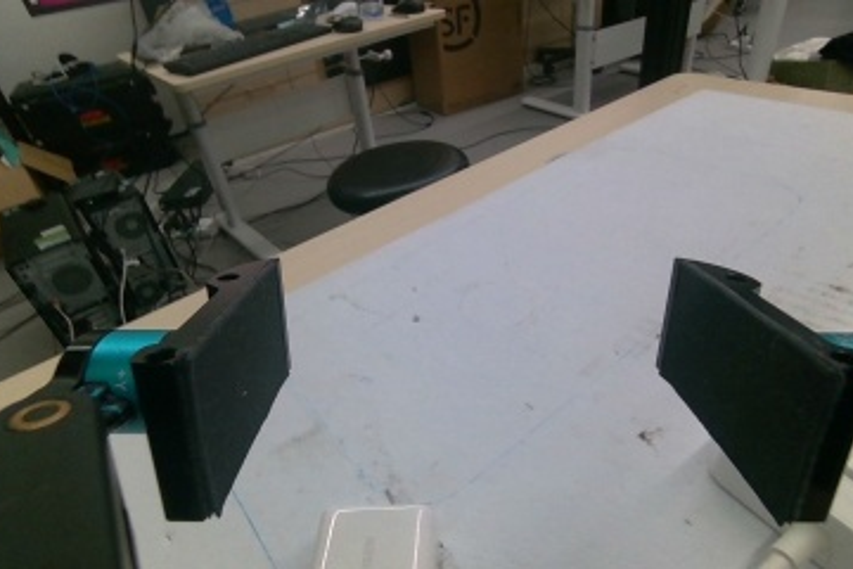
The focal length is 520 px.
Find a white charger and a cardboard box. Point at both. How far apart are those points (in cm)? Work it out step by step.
White charger: pixel (375, 539), depth ≈ 19.9 cm
Cardboard box: pixel (467, 53), depth ≈ 249.4 cm
Difference across the image ≈ 124.1 cm
Depth difference = 249.4 - 19.9 = 229.5 cm
Distance = √(difference across the image² + depth difference²) = √(124.1² + 229.5²) = 260.9 cm
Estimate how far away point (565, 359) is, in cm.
30.0
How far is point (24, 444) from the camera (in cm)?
5.6
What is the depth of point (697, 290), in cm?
9.6
